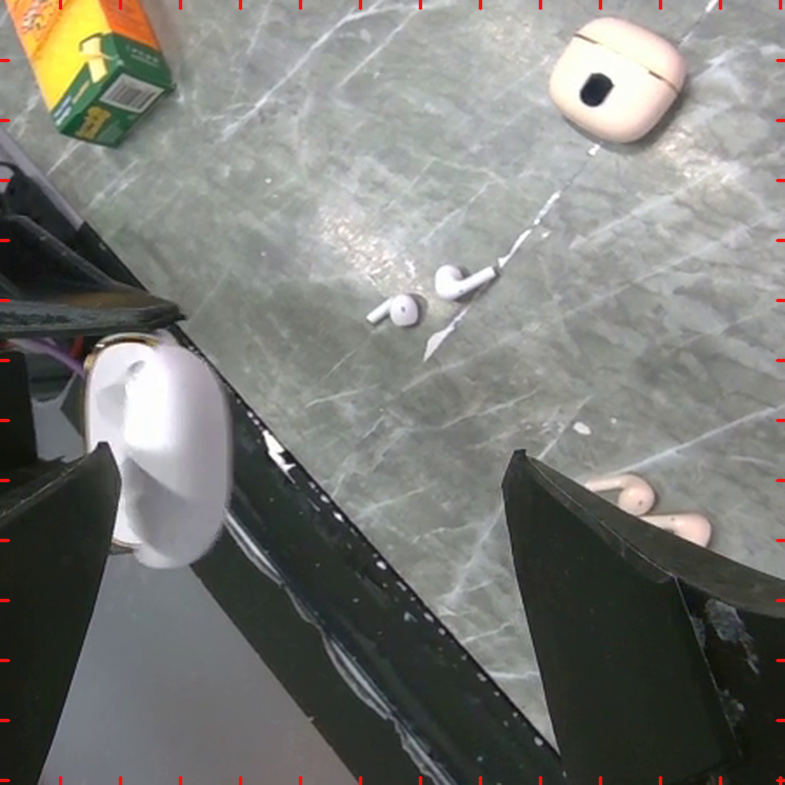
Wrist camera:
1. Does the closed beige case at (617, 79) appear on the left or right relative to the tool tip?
Right
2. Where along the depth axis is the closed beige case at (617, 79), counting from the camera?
29.3 cm
